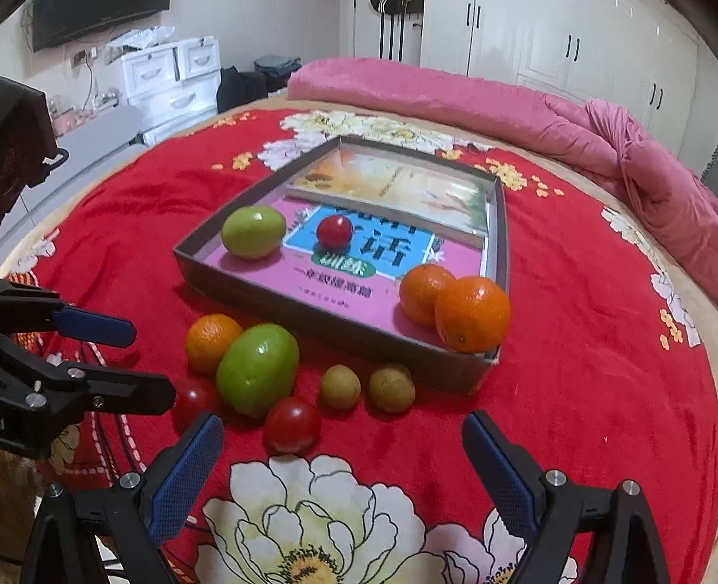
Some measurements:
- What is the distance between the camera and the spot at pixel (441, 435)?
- The spot at pixel (441, 435) is at a depth of 14.6 centimeters.
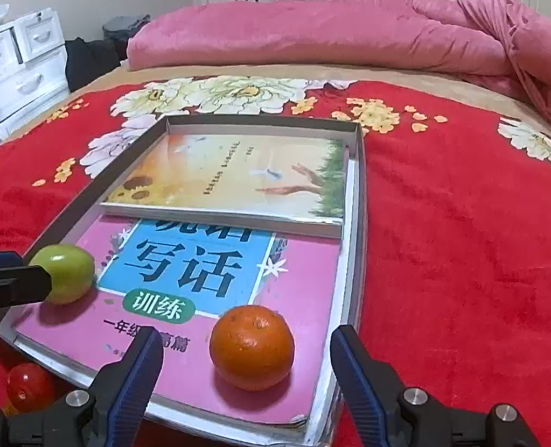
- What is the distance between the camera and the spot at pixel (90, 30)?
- The spot at pixel (90, 30) is at a depth of 167.9 centimeters.
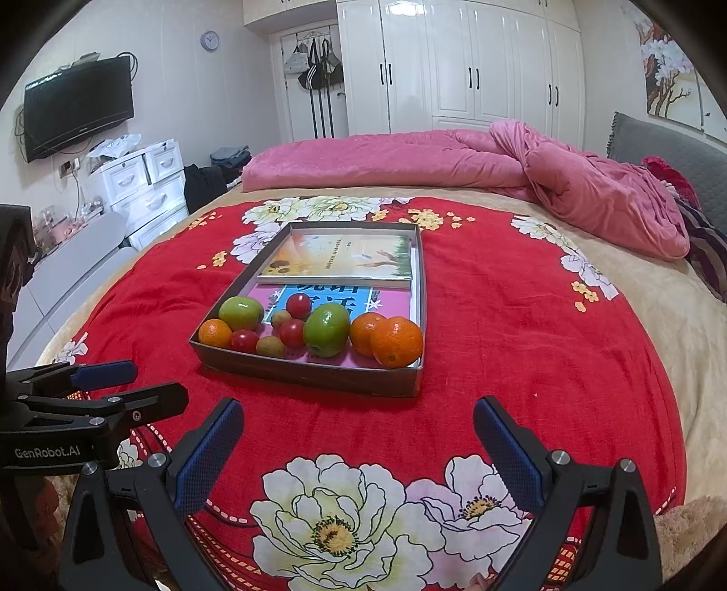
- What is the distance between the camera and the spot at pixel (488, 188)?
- The spot at pixel (488, 188) is at a depth of 70.0 centimeters.
